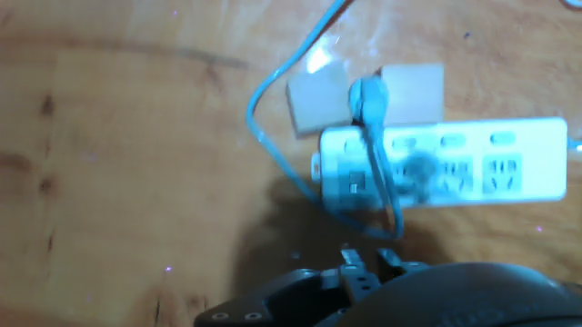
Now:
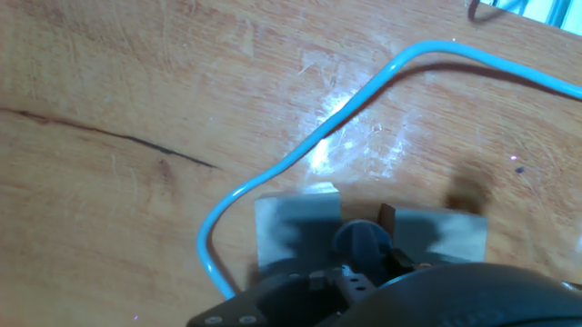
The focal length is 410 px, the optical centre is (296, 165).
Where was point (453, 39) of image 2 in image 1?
out of view
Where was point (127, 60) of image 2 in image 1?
out of view
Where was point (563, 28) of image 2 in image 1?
out of view
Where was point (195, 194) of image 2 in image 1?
[237, 87]
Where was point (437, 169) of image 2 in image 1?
[409, 42]
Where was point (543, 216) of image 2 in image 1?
[486, 66]
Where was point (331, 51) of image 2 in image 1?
out of view
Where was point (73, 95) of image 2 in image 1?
[134, 26]
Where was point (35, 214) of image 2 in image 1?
[122, 119]
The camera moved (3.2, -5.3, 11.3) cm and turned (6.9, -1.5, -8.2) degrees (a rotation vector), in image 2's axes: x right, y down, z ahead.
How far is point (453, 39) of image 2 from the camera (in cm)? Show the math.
Match in image 1: out of view, so can't triangulate
Depth by eye ≈ 27.6 cm
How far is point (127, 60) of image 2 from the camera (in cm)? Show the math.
Match in image 1: out of view, so can't triangulate
Depth by eye ≈ 28.7 cm
